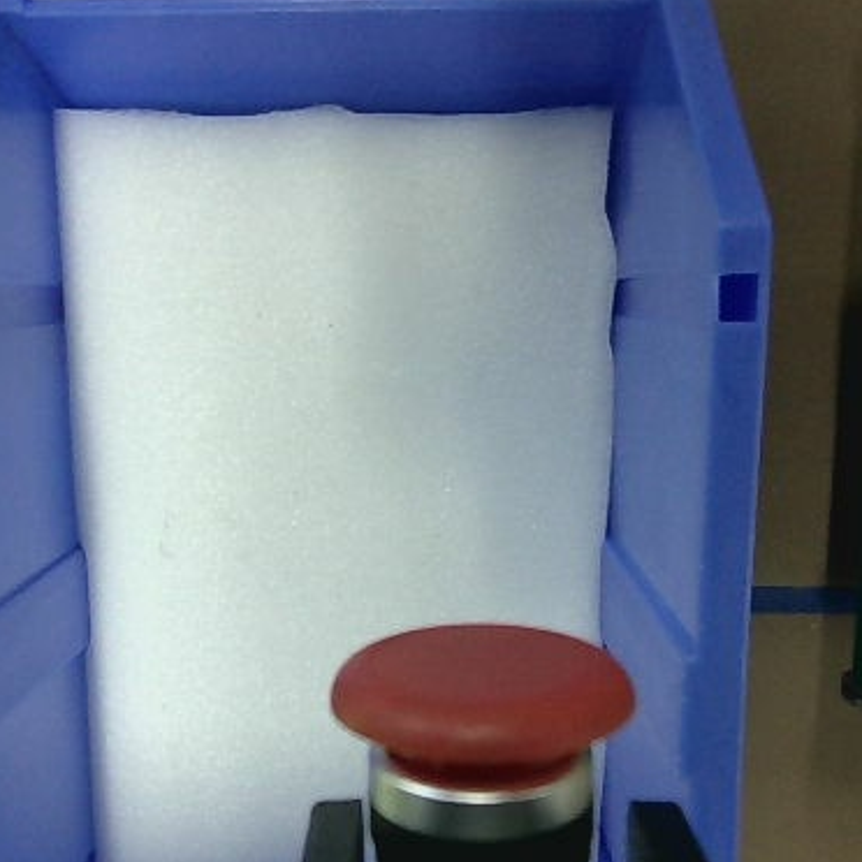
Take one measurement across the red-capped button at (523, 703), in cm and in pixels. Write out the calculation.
Real size ≈ 4.1 cm
Edges: (332, 696), (630, 708)
Size in the image = √((630 - 332)² + (708 - 696)²) = 298 px
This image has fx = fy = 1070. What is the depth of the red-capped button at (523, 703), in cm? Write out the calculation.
Distance = focal length · real size / size in the image = 1070 · 4.1 / 298 = 14.7 cm
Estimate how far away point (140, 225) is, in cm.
33.1
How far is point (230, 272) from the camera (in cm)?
33.4
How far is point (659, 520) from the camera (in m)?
0.280
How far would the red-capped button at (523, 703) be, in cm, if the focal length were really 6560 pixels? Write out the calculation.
Distance = focal length · real size / size in the image = 6560 · 4.1 / 298 = 90.3 cm
